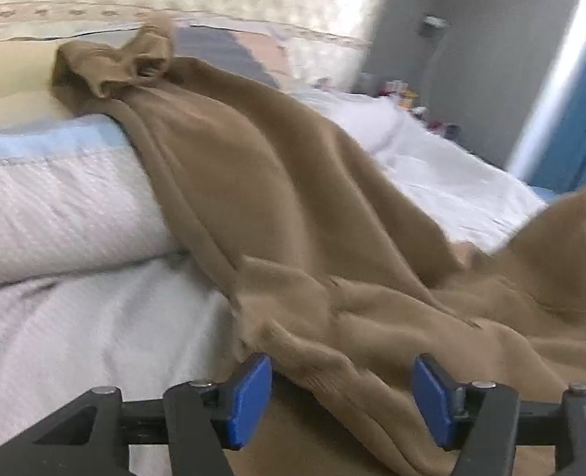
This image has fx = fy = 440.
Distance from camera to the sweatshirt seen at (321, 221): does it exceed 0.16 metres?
yes
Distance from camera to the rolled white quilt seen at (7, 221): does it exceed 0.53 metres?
no
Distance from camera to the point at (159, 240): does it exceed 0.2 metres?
yes
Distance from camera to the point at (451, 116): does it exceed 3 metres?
no
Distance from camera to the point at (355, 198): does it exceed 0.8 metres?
no
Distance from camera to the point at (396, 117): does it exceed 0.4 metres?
yes
